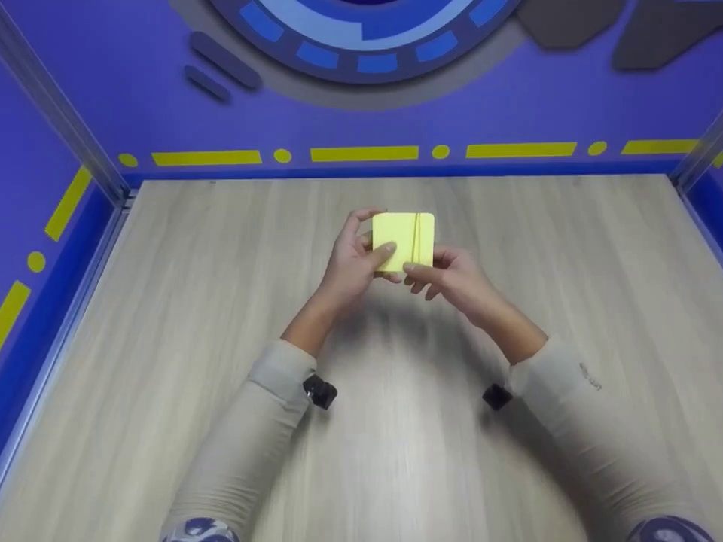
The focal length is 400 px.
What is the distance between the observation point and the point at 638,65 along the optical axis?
647 millimetres

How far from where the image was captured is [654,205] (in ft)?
2.523

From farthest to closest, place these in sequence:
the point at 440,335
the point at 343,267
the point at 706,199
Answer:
1. the point at 706,199
2. the point at 440,335
3. the point at 343,267

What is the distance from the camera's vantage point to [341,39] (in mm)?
620

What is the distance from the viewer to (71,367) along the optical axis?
2.089 feet

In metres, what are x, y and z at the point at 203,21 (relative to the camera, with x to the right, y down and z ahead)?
(-0.239, -0.379, 0.601)

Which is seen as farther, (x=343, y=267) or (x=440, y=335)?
(x=440, y=335)

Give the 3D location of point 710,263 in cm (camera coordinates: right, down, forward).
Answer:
(61.4, -1.2, 69.2)

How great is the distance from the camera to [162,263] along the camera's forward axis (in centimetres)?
73.9

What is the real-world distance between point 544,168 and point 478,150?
153 millimetres

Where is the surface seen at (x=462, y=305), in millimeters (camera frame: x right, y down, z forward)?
(124, 43, 492)

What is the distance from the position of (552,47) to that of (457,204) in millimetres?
301

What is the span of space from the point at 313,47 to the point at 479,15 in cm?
26.0

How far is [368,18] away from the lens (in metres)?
0.600

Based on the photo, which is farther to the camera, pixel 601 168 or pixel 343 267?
pixel 601 168

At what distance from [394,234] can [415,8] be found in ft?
1.131

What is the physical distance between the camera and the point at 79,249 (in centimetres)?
77.7

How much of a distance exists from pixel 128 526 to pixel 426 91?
780 millimetres

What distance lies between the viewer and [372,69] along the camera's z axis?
2.168 feet

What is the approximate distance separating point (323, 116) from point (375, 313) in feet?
1.245

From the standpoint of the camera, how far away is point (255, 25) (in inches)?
23.74

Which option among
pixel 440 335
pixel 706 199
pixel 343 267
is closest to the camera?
pixel 343 267

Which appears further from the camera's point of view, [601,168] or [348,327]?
[601,168]
